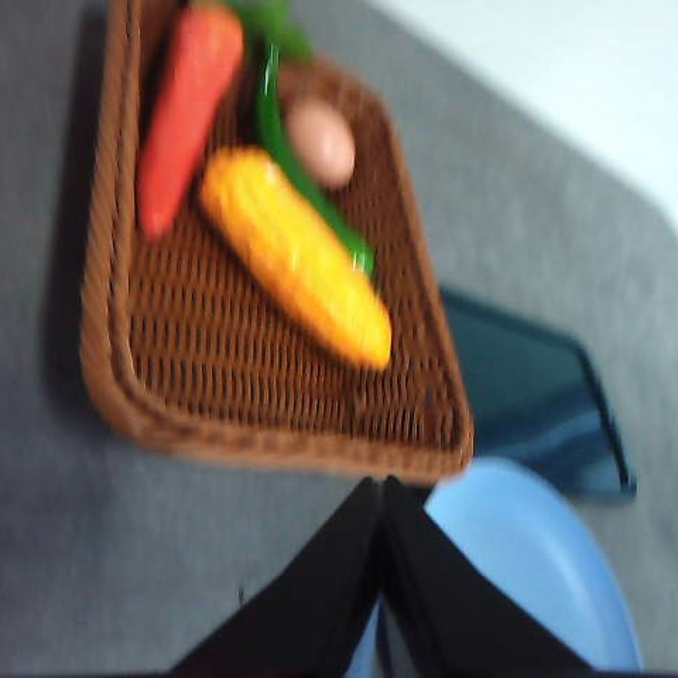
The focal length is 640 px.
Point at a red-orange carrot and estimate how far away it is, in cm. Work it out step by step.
Position in the image: (184, 112)
Endpoints: (152, 115), (210, 130)
Apparent span = √((210 - 152)² + (130 - 115)²) = 60 px
True span ≈ 2.9 cm
Depth = focal length · true span / apparent span = 640 · 2.9 / 60 = 30.9 cm
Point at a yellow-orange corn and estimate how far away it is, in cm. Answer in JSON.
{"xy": [295, 254], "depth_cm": 32.7}
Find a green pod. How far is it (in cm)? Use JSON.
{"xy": [301, 175], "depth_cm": 39.3}
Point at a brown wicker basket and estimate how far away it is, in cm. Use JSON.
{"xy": [245, 410], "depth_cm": 31.0}
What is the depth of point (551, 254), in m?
0.687
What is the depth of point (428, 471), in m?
0.299
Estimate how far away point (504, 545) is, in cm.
41.0
